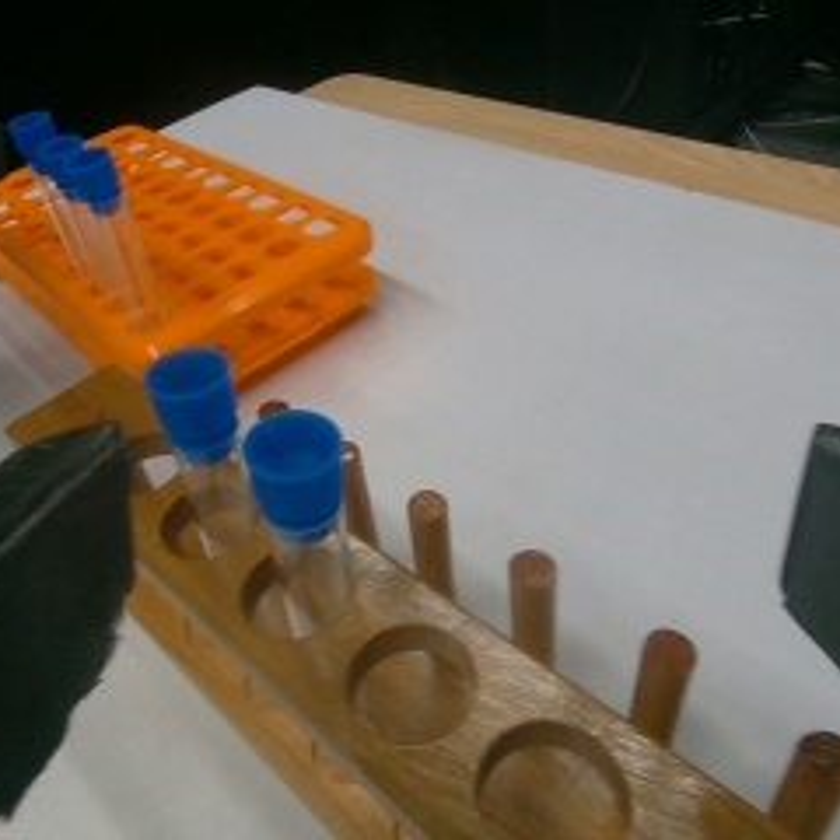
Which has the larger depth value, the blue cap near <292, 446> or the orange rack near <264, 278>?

The orange rack.

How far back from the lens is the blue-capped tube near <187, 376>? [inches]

Approximately 5.7in.

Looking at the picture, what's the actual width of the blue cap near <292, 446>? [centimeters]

Approximately 1.4cm.

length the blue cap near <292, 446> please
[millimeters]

Approximately 21mm.

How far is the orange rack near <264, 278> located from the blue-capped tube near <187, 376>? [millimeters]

Approximately 180mm.

